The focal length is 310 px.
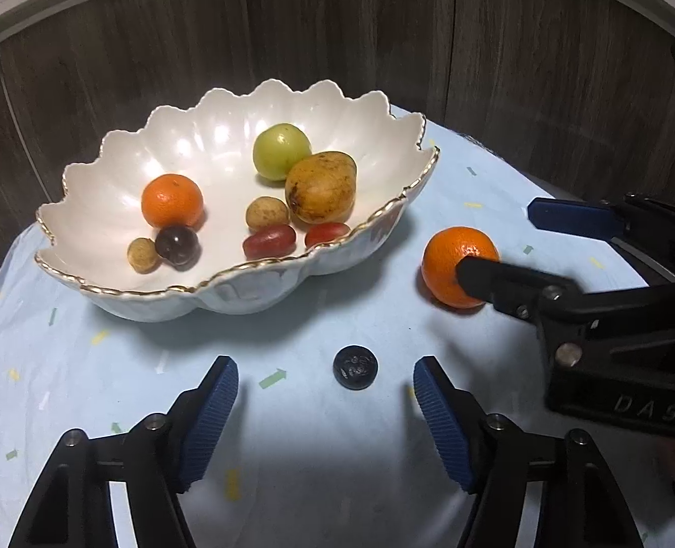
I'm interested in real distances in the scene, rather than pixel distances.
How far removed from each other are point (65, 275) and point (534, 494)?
243 millimetres

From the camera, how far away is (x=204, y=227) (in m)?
0.210

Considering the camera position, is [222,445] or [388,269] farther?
[388,269]

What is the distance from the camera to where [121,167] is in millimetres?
220

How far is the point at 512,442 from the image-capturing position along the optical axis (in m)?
0.062

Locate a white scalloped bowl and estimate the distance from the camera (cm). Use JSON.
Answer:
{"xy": [92, 179], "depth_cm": 19.1}

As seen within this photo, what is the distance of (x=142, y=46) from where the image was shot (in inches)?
11.81

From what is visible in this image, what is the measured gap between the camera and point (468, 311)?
0.543 feet

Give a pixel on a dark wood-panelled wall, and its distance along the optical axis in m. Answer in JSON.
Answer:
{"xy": [329, 27], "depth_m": 0.377}

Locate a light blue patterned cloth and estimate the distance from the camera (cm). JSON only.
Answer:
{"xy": [319, 491], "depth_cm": 10.5}

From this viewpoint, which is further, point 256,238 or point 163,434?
point 256,238

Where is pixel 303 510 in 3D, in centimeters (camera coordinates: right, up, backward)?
(-1.3, -9.7, -9.9)

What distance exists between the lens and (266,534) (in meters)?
0.091

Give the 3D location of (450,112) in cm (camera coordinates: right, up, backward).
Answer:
(16.5, 23.4, -38.4)

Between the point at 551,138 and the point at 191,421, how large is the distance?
469 millimetres

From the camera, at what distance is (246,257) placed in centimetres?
18.1

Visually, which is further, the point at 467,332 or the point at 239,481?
the point at 467,332

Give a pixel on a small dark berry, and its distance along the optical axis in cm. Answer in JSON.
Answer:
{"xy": [355, 367], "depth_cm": 13.7}

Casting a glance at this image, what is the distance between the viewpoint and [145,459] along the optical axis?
53 millimetres

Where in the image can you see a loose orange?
(449, 265)

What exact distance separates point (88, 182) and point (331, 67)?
0.409 meters

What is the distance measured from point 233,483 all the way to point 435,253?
147mm
